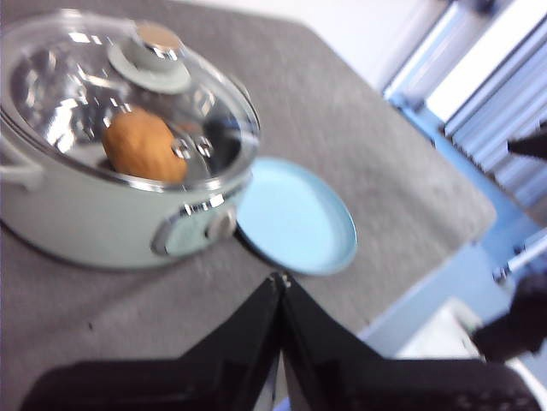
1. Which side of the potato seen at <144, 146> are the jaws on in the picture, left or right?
right
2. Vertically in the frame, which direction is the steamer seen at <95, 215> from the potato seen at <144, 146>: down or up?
down
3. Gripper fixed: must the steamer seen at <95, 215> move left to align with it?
No
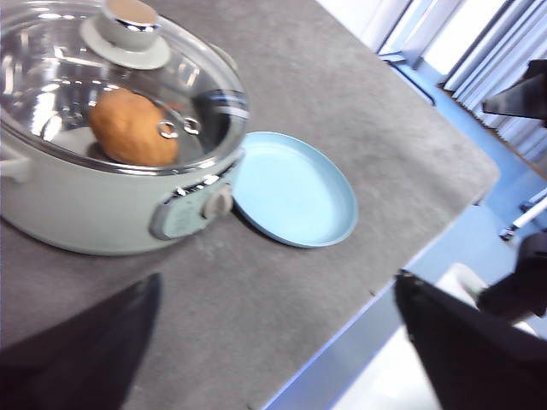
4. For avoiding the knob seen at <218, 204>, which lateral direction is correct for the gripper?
right
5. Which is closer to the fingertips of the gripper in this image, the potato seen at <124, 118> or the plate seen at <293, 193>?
potato
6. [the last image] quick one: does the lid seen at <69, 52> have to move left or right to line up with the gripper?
right
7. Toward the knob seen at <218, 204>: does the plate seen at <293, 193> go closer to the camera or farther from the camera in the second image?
closer
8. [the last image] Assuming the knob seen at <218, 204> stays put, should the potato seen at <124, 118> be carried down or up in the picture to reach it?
down
